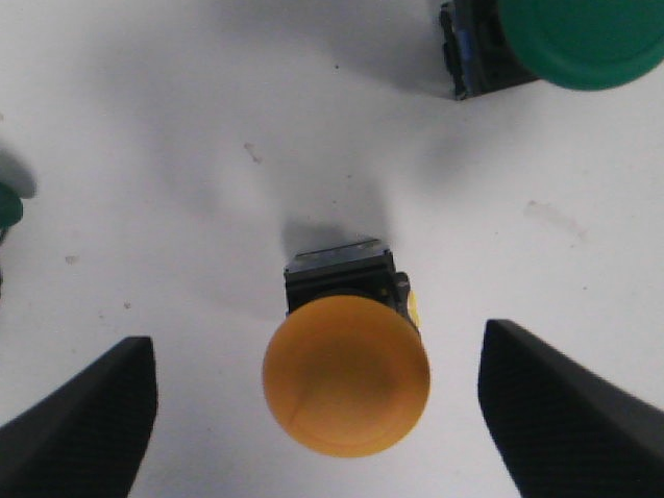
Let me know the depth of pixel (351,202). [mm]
187 mm
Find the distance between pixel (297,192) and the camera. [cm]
18.7 cm
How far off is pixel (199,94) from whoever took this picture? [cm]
18.1 cm
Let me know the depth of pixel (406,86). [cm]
17.7 cm
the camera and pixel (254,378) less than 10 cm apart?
no
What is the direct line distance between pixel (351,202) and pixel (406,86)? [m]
0.045 m
